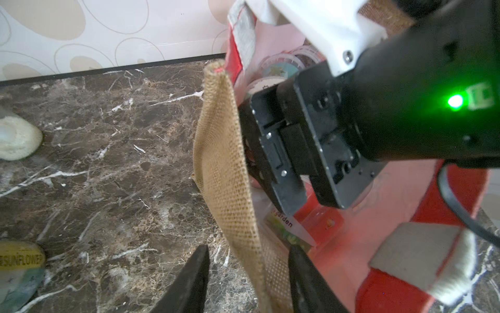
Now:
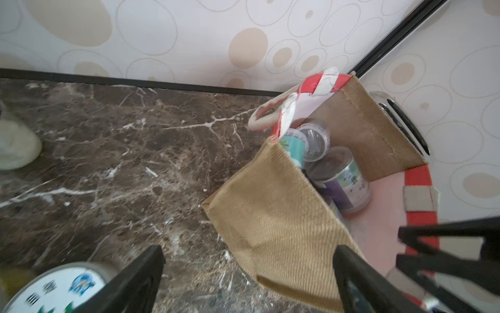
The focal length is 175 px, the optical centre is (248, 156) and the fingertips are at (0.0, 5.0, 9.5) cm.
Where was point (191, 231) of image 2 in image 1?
[181, 204]
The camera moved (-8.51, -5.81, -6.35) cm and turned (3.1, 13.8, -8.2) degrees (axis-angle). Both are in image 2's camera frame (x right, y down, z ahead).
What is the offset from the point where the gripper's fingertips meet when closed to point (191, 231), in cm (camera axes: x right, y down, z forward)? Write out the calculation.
Same point in image 1: (181, 204)
Lens distortion: small
With the camera's turn undone = (181, 204) rotated by (-3.1, -13.8, 8.2) degrees = (117, 207)
Disparity in x = 117 − 191 = -74 px
Pixels from centre = 117 − 248 = -131 px
Depth = (focal length × move right − pixels from centre × move ahead) / disparity = (175 × (-8.51) − (-131) × (-6.35)) / (-74) = (-1489.25 − 831.85) / (-74) = -2321.1 / (-74) = 31.4 cm
Right of the camera ≈ -10.1 cm
Down from the camera ≈ 12.6 cm
From the fingertips = (right, down, depth) − fingertips = (-10.1, 12.6, 31.4) − (0.0, 5.0, 9.5) = (-10.1, 7.6, 21.9) cm
Between the fingers? no
